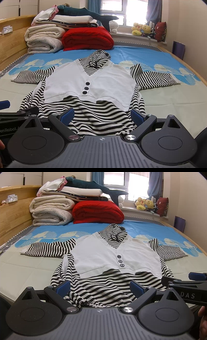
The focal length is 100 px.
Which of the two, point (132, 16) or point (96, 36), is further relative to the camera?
point (132, 16)

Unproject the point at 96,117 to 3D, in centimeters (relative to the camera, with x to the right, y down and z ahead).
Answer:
(-1.8, 10.2, 29.4)

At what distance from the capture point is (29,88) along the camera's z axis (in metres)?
0.442

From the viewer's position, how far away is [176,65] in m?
0.734

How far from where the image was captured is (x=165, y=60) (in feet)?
2.688

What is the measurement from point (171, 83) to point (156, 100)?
20.5 cm

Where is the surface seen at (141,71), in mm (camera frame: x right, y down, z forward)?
(244, -88, 546)

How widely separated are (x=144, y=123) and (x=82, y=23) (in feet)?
3.696

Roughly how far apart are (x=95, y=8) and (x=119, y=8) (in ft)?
2.091

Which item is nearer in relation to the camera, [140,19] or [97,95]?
[97,95]

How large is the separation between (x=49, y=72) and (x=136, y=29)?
1.452m

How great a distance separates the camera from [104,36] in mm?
885

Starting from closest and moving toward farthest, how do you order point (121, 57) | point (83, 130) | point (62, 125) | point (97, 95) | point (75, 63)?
point (62, 125)
point (83, 130)
point (97, 95)
point (75, 63)
point (121, 57)

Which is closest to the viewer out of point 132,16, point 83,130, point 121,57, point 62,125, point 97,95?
point 62,125

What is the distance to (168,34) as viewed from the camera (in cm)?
110.8

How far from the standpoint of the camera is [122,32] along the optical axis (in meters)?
1.366

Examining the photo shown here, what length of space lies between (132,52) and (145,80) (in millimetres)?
563

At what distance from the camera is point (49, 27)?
841mm

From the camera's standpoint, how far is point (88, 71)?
1.815ft

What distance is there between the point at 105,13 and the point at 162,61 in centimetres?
183.1

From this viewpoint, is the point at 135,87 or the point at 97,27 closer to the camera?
the point at 135,87

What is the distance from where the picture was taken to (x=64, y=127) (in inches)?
2.65

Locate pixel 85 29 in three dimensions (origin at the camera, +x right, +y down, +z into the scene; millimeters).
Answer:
(-174, -604, 868)
